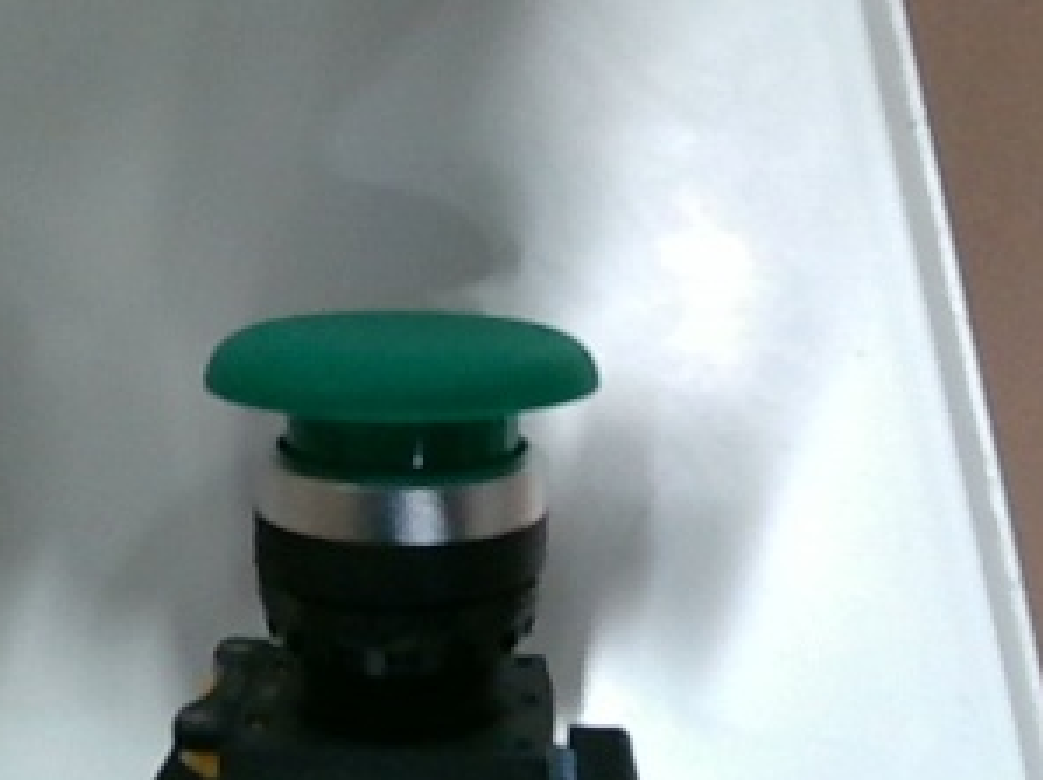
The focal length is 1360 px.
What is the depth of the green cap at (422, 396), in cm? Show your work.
True size: about 3.7 cm
Edges: (222, 396), (582, 396)
Apparent size = 582 - 222 = 360 px
Depth = focal length * true size / apparent size = 1360 * 3.7 / 360 = 14.0 cm
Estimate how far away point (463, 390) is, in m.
0.135
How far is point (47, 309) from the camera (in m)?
0.210
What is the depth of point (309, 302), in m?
0.212
